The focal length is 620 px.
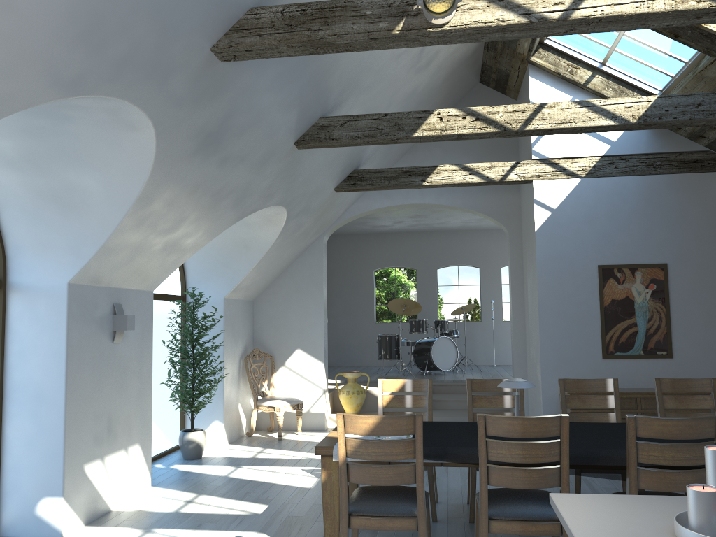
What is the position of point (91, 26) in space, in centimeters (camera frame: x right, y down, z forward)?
(-123, -111, 286)

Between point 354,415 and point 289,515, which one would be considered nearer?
point 354,415

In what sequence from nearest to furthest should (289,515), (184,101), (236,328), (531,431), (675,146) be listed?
(531,431) → (184,101) → (289,515) → (675,146) → (236,328)

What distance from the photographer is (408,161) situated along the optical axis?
870cm

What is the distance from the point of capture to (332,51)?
12.1ft

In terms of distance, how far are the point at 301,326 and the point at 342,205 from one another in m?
1.81

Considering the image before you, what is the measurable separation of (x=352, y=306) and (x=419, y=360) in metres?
2.90

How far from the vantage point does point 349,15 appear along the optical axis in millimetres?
3514

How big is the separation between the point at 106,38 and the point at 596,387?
4306 millimetres

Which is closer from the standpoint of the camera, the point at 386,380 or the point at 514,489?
the point at 514,489

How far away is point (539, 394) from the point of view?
7157 mm

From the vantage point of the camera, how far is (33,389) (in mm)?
4514

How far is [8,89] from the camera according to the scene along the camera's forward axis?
9.12ft

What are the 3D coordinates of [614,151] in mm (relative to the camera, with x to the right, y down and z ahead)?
(2922, -1335, 7070)

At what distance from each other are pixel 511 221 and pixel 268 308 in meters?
3.60

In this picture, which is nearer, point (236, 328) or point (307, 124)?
point (307, 124)

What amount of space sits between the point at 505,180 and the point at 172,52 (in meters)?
4.72

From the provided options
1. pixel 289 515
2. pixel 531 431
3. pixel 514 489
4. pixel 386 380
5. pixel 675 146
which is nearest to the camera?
pixel 531 431

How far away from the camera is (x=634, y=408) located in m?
6.51

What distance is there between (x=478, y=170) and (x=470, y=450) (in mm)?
4340

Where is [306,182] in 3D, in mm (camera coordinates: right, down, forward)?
(-549, -922, 6621)

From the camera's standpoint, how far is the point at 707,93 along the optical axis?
5096 mm

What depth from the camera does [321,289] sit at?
873 cm
